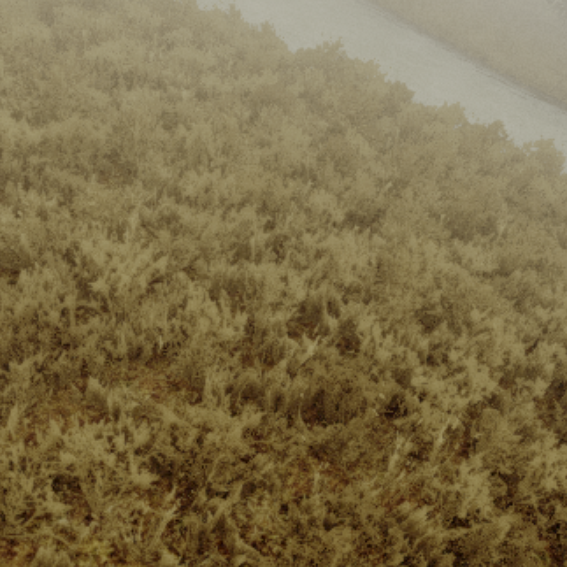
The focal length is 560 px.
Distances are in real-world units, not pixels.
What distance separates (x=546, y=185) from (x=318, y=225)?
4.45 m

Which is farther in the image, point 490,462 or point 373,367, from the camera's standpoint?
point 373,367

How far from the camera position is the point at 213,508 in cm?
318

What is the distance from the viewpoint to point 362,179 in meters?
6.82

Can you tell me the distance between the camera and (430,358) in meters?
5.21

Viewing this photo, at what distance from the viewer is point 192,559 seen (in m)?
3.12

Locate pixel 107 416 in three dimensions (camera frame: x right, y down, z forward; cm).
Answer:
(-119, 92, 378)

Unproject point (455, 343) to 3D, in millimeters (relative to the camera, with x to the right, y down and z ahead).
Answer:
(1648, 591, 5266)

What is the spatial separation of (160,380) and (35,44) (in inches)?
207

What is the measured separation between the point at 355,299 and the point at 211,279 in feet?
4.52

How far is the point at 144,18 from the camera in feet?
30.9

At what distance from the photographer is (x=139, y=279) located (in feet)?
13.6

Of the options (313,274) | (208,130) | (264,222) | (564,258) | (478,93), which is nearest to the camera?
(313,274)

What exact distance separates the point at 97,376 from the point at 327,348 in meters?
1.84

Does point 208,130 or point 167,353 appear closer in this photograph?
point 167,353

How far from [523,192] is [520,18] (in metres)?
24.7

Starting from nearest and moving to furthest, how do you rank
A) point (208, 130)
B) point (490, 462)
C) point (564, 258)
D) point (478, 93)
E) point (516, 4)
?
point (490, 462) < point (208, 130) < point (564, 258) < point (478, 93) < point (516, 4)

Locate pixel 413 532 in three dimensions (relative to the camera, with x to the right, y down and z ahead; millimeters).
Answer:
(861, 1654, 3491)

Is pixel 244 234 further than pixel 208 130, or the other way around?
pixel 208 130

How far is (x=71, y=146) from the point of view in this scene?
18.8 feet

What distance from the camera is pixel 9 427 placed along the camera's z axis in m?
2.62

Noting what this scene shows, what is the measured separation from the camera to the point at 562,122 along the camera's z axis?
1656 centimetres

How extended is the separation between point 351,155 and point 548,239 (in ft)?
9.48
